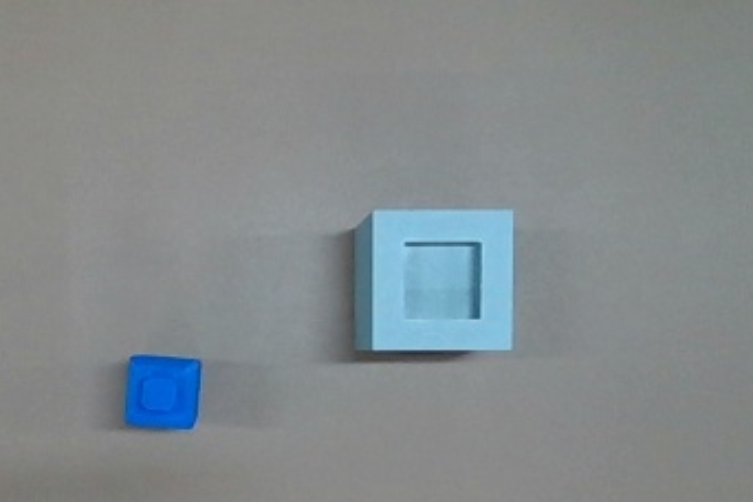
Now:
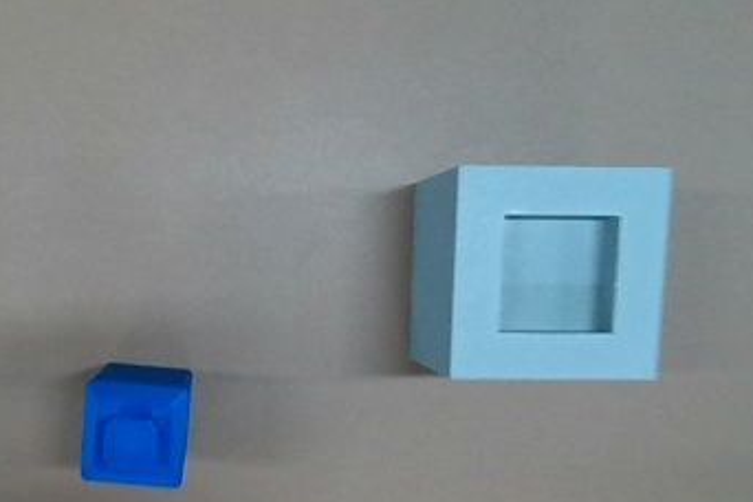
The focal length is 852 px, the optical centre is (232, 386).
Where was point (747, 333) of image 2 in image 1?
[595, 330]
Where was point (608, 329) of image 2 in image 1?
[478, 316]
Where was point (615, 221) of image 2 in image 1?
[478, 245]
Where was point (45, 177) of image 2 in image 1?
[100, 225]
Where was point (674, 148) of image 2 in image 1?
[534, 202]
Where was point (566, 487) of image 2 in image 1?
[471, 442]
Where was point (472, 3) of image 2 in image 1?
[390, 107]
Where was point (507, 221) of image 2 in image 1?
[407, 246]
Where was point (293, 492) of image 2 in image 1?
[274, 446]
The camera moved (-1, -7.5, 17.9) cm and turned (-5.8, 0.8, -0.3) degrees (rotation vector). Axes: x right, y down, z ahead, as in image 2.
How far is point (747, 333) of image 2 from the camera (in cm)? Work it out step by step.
Match in image 1: (595, 330)
Lens distortion: small
With the camera's turn undone = (595, 330) rotated by (5.8, -0.8, 0.3) degrees = (586, 245)
Shift in x = 586 - 747 = -161 px
Pixels from centre = 586 - 232 = 354 px
Depth = (focal length · move right - pixels from centre · move ahead) / shift = (852 · (-1) - 354 · 17.9) / (-161) = (-852 - 6336.6) / (-161) = -7188.6 / (-161) = 44.6 cm
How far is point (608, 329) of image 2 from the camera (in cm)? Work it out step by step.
Match in image 1: (478, 316)
Lens distortion: small
With the camera's turn undone = (478, 316) rotated by (5.8, -0.8, 0.3) degrees = (469, 230)
Shift in x = 469 - 608 = -139 px
Pixels from centre = 469 - 232 = 237 px
Depth = (focal length · move right - pixels from centre · move ahead) / shift = (852 · (-1) - 237 · 17.9) / (-139) = (-852 - 4242.3) / (-139) = -5094.3 / (-139) = 36.6 cm
